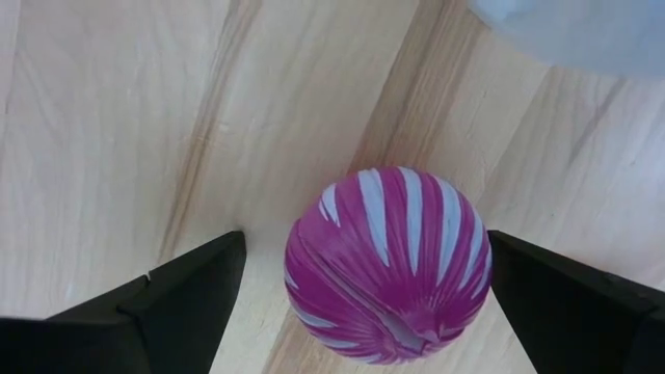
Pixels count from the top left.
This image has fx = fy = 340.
Give the pixel coordinates of the striped ball.
Answer: 387,264
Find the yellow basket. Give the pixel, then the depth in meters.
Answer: I can't see the yellow basket here.
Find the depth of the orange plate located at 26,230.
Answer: No orange plate in view, so I can't say.
